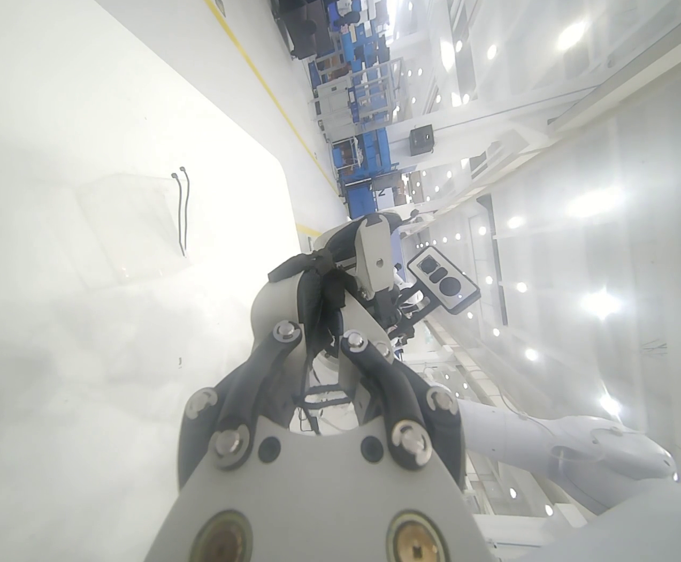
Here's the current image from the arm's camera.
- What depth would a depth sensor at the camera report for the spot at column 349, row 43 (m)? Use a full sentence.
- Looking through the camera, the spot at column 349, row 43 is about 4.27 metres away.
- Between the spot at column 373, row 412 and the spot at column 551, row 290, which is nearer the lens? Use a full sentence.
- Out of the spot at column 551, row 290 and the spot at column 373, row 412, closest to the camera is the spot at column 373, row 412.
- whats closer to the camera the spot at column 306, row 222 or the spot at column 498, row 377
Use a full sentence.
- From the camera's viewpoint, the closer of the spot at column 306, row 222 and the spot at column 498, row 377 is the spot at column 306, row 222.
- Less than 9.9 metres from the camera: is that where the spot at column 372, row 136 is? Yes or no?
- yes
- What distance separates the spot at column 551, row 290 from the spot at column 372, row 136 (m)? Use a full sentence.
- The actual distance between the spot at column 551, row 290 and the spot at column 372, row 136 is close to 4.61 metres.
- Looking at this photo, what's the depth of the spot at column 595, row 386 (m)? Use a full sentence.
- The spot at column 595, row 386 appears at a camera distance of 4.10 metres.
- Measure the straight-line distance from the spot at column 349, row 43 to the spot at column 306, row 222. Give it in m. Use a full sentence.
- The distance separating the spot at column 349, row 43 and the spot at column 306, row 222 is roughly 3.73 metres.
